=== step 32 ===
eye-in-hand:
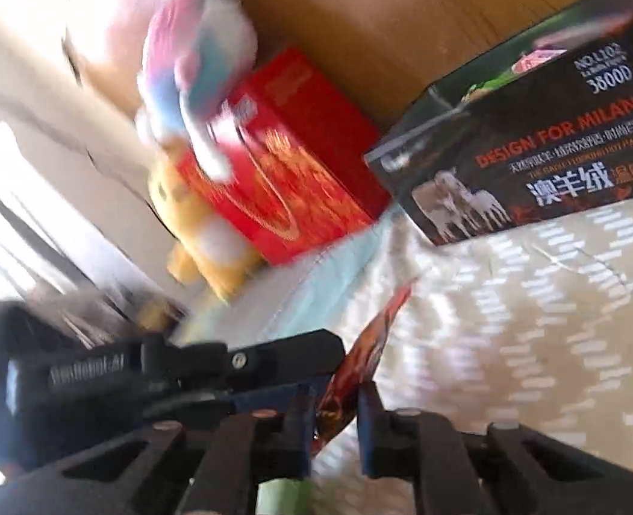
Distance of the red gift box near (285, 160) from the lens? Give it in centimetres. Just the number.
42.3
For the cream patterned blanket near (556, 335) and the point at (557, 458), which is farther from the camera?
cream patterned blanket near (556, 335)
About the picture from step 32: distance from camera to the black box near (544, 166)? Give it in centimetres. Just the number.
19.9
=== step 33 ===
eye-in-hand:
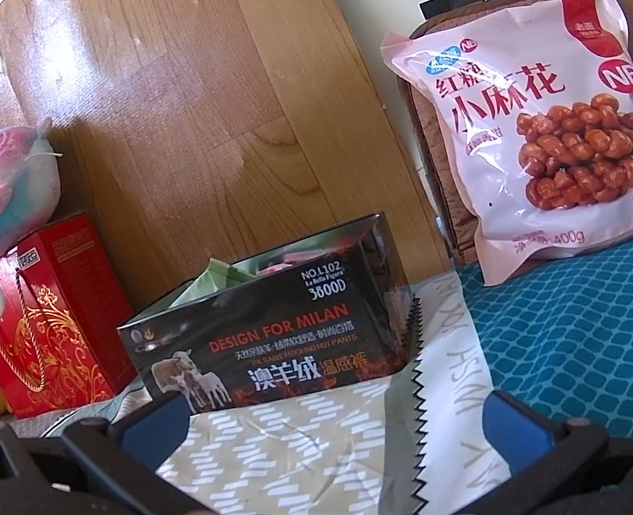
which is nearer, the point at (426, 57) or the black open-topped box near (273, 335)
black open-topped box near (273, 335)
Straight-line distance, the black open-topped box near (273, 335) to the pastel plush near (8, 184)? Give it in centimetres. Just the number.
30.9
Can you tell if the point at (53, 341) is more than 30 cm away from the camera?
Yep
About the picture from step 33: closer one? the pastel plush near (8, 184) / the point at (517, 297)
point at (517, 297)
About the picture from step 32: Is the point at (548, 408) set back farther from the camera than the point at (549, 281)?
Nope
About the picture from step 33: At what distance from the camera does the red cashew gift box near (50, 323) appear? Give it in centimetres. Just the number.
39.7
